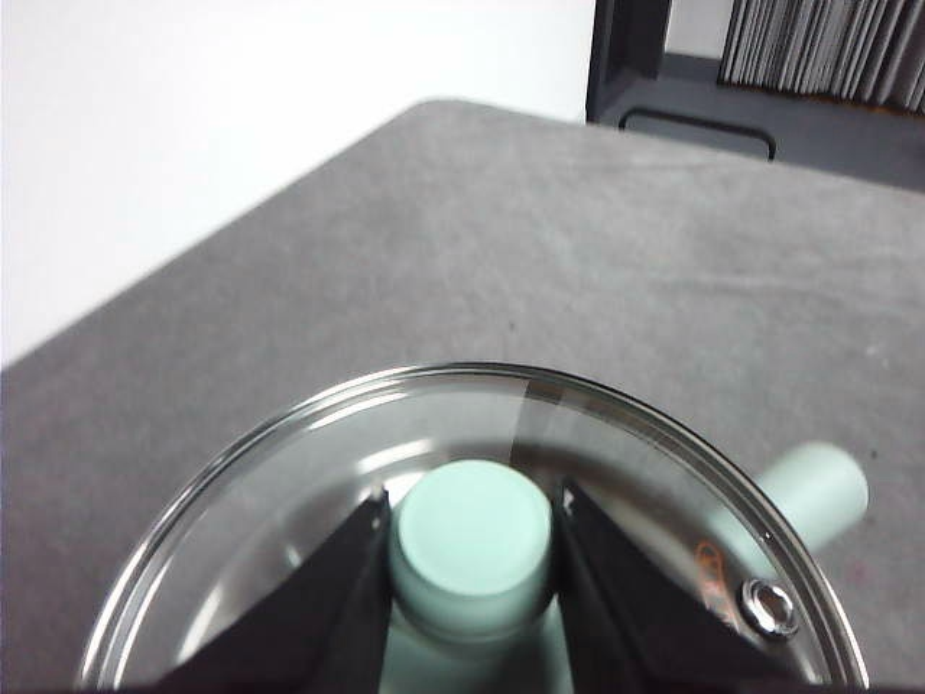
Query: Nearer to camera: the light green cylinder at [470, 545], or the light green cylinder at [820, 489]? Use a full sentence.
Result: Of the light green cylinder at [470, 545] and the light green cylinder at [820, 489], the one in front from the camera's view is the light green cylinder at [470, 545].
